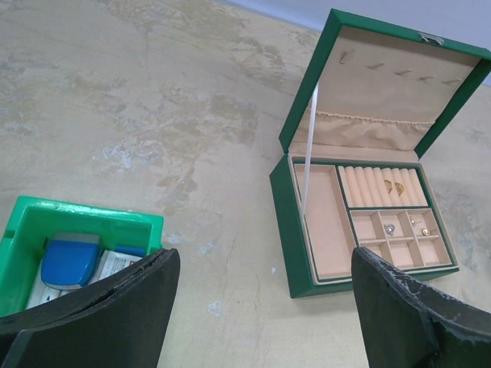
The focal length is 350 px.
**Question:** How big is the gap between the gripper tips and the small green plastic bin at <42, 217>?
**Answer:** 26 cm

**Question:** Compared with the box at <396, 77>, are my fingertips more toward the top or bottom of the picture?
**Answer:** Bottom

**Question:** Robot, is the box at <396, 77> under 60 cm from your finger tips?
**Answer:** Yes

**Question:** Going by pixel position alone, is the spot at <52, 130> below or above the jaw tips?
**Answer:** Above

